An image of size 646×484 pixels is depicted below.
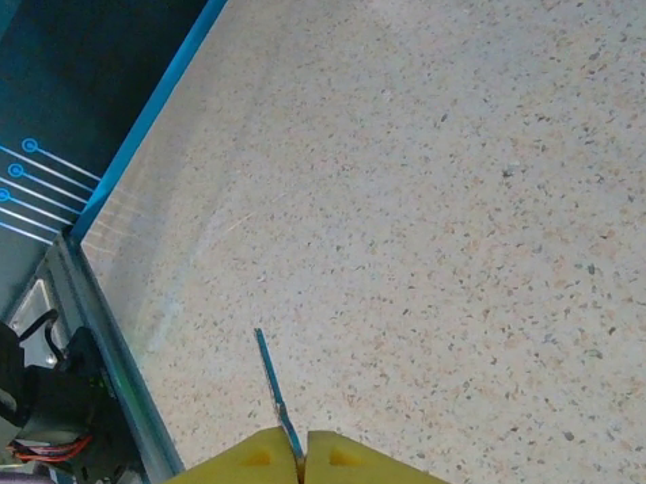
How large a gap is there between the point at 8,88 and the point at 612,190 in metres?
0.64

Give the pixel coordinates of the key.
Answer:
[269,366]

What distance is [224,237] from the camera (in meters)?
0.45

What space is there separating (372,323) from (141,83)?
53.1cm

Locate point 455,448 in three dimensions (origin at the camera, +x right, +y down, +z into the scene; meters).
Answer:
(0.063, 0.099, 0.253)

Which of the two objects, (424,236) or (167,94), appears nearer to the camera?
(424,236)

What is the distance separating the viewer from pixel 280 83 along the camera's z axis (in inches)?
18.89

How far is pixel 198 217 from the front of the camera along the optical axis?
0.49 m

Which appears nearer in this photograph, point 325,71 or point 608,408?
point 608,408

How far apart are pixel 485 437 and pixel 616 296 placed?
0.09 m

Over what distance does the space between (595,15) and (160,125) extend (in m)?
0.47

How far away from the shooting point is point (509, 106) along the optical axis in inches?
12.19

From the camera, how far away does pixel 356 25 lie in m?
0.44

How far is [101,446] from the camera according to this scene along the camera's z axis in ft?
1.42

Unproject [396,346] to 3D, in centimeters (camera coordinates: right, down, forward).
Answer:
(4.1, 5.8, 29.7)

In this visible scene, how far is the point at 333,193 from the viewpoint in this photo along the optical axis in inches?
14.89

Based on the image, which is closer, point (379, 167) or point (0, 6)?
point (379, 167)

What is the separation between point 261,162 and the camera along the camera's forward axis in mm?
453
